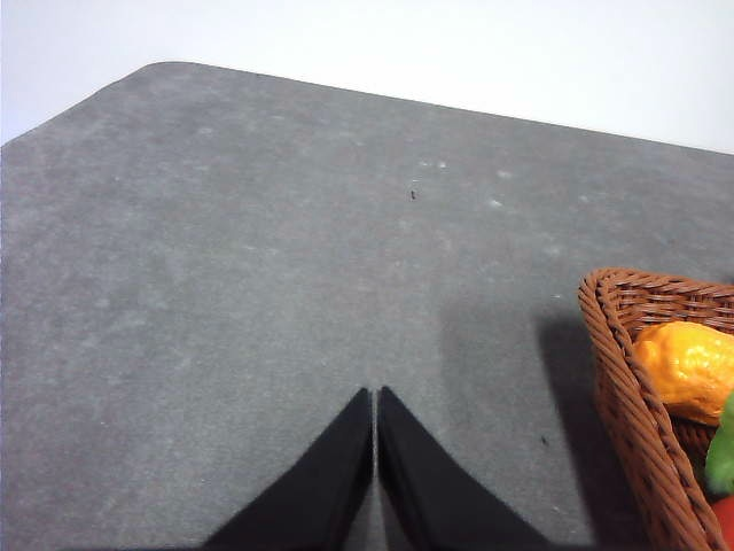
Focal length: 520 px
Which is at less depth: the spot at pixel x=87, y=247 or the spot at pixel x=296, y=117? the spot at pixel x=87, y=247
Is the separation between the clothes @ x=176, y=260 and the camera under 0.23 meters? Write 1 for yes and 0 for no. not found
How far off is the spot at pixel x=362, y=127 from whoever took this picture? 0.609 meters
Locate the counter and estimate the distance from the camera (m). x=228, y=287, 0.333 meters
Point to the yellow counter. yellow counter not visible
